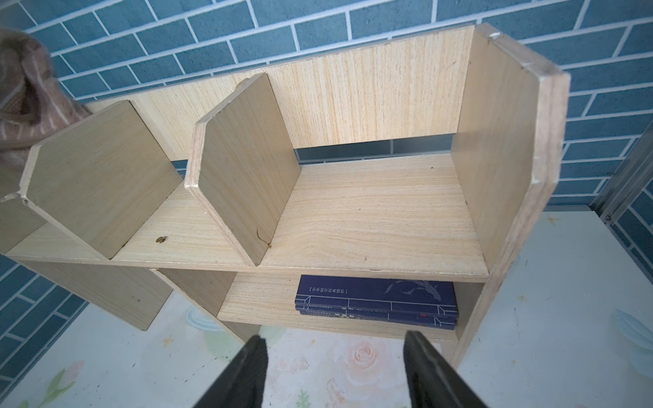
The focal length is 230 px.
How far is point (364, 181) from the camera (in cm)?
26.5
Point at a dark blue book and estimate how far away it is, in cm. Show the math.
Position in the image: (379, 316)
Opposite edges: (311, 309), (454, 323)
Size in pixels = sqrt((454 - 311)^2 + (323 - 309)^2) = 144 px
Physical size ≈ 16.5 cm
Depth = focal length * physical size / size in pixels = 230 * 16.5 / 144 = 26.4 cm
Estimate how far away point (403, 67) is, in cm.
21.0
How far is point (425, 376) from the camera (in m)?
0.07
